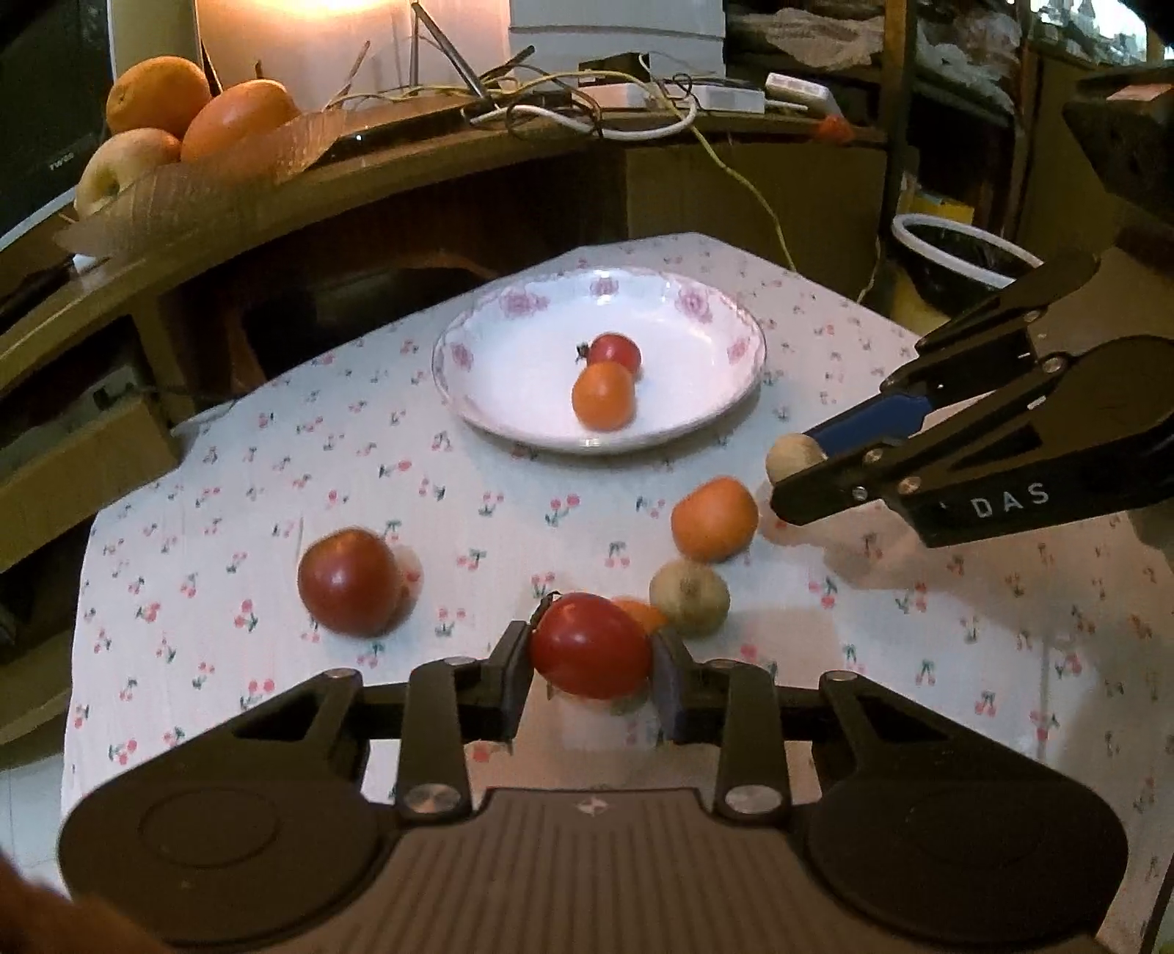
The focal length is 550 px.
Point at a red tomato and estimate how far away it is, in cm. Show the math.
Pixel: (591, 646)
Edges: (576, 696), (611, 600)
Span in the image = √((611 − 576)² + (696 − 600)²) = 102 px
Actual span ≈ 2.8 cm
Depth = focal length × actual span ÷ span in the image = 550 × 2.8 ÷ 102 = 15.1 cm
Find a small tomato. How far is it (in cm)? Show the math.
Pixel: (615, 353)
Edges: (590, 344), (641, 362)
Span in the image = √((641 − 590)² + (362 − 344)²) = 54 px
Actual span ≈ 2.9 cm
Depth = focal length × actual span ÷ span in the image = 550 × 2.9 ÷ 54 = 29.5 cm
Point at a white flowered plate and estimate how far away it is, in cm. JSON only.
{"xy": [705, 382], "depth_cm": 29.4}
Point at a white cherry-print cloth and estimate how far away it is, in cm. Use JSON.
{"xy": [294, 470], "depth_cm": 27.7}
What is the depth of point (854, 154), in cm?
52.3
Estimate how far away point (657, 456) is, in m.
0.27
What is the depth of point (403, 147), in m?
0.35
